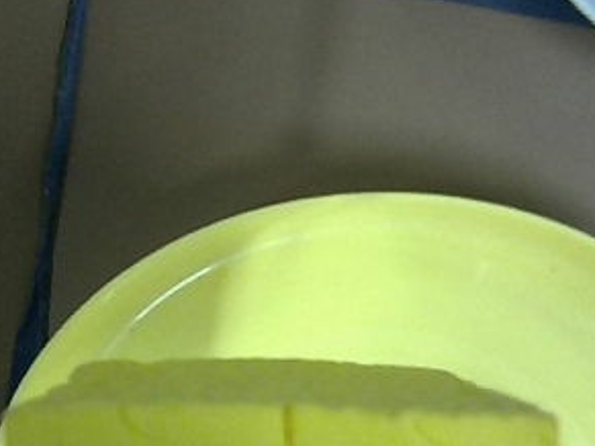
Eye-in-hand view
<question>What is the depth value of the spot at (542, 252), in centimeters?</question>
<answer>I'd estimate 22.0 centimeters.</answer>
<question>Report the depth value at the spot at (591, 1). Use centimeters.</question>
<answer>Looks like 19.6 centimeters.</answer>
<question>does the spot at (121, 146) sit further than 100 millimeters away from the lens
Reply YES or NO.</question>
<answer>YES</answer>
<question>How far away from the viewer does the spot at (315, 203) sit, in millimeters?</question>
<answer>About 219 millimeters.</answer>
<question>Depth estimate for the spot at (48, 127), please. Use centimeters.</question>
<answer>Somewhere near 22.3 centimeters.</answer>
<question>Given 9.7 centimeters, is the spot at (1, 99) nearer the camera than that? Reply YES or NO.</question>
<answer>NO</answer>
